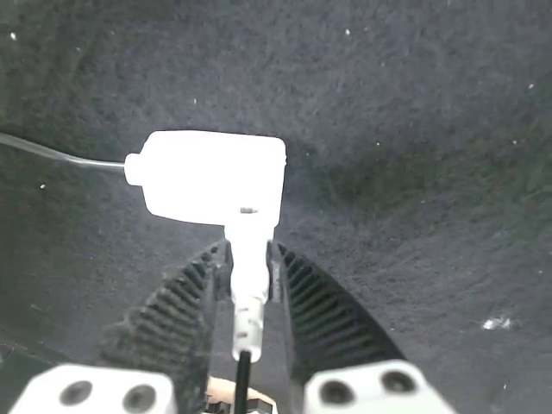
The estimated depth of point (237,225) from the camera is 131 millimetres.
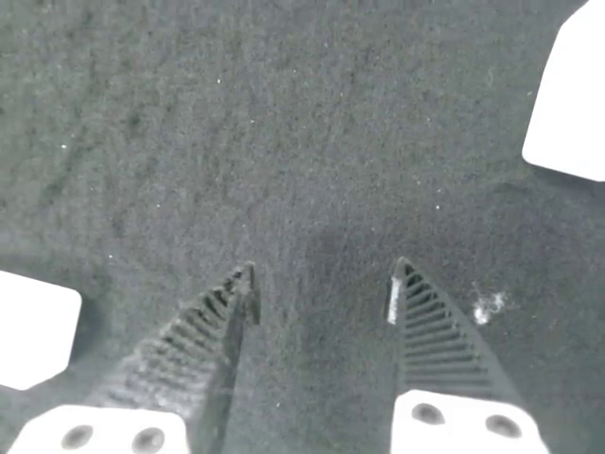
The estimated depth of point (376,240) from the camera is 144 millimetres.
